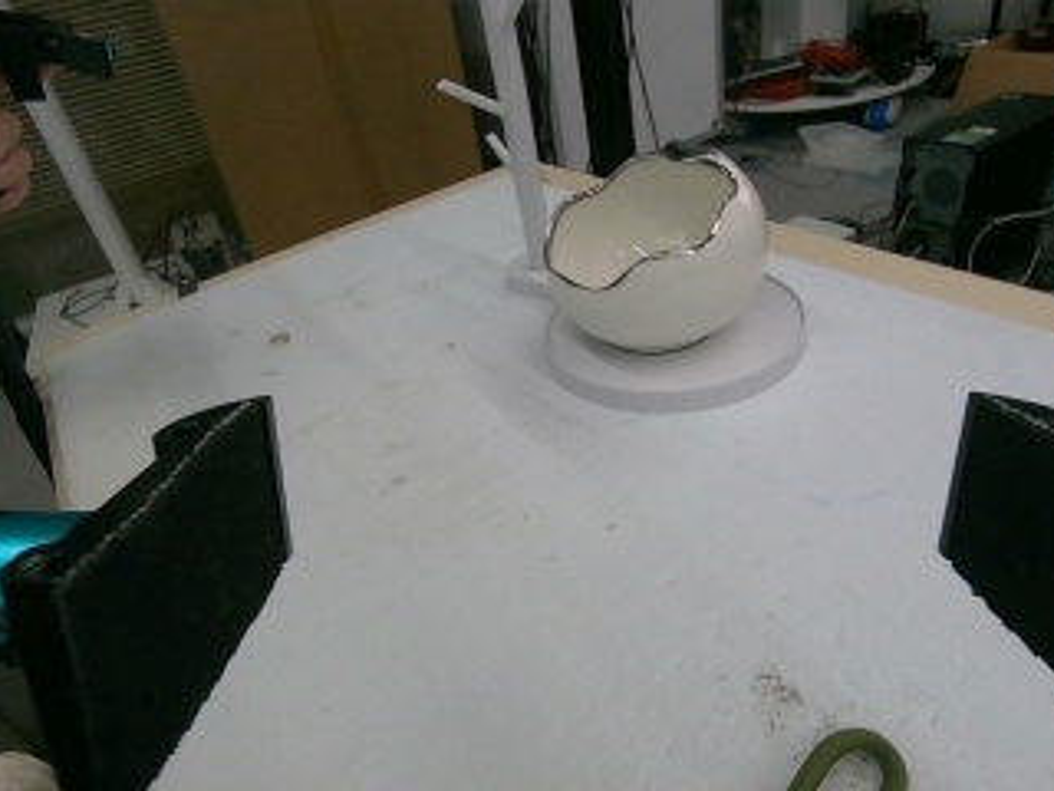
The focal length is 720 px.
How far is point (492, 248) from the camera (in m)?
0.643
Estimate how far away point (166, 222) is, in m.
2.387
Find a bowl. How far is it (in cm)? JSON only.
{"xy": [640, 219], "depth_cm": 46.9}
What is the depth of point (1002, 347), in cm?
39.7
